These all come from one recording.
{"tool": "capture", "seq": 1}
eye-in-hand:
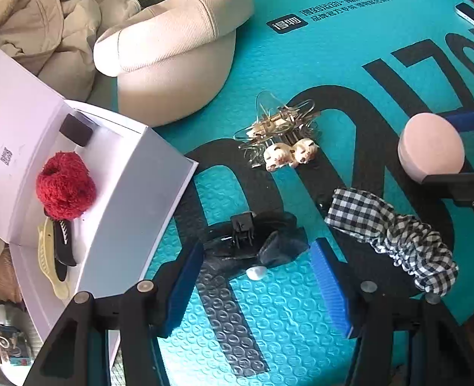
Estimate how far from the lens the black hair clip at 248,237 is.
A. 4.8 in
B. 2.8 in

A.

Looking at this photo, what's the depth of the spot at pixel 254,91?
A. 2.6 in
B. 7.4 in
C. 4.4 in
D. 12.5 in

B.

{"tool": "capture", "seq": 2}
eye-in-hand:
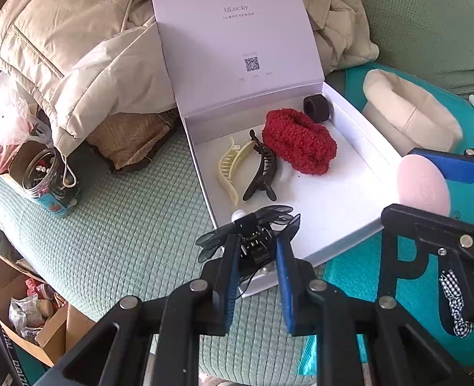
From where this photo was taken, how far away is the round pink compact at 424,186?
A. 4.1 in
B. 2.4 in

A.

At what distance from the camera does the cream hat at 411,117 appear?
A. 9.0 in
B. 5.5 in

A.

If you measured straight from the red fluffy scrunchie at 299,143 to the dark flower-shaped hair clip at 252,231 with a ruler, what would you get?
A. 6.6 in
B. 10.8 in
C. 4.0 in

A.

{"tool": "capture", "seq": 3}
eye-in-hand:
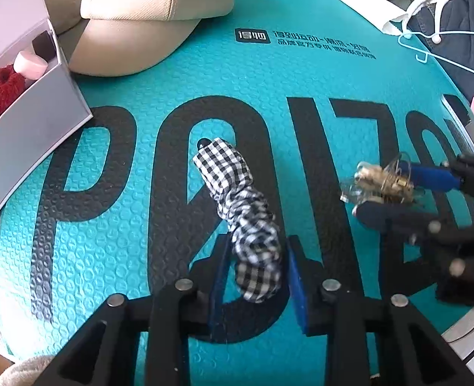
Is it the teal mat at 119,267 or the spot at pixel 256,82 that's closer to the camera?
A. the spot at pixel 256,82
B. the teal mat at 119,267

B.

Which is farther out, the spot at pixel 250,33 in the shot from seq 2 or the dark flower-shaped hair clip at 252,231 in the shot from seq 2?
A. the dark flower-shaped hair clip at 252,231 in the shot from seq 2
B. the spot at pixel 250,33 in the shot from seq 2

B.

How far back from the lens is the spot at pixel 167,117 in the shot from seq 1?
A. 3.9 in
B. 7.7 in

B.

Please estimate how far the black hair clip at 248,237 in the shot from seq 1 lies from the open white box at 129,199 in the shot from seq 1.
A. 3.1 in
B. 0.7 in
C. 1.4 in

A.

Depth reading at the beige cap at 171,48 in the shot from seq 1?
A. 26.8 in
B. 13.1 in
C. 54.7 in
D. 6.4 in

D.

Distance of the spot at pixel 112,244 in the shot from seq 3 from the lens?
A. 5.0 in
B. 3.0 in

A.

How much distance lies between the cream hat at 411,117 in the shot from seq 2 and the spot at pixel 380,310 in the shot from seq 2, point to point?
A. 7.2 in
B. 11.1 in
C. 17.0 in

B.

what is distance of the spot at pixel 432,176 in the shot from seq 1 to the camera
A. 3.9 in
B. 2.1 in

A.

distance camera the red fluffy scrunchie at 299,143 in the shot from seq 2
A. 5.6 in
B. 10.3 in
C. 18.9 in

B.

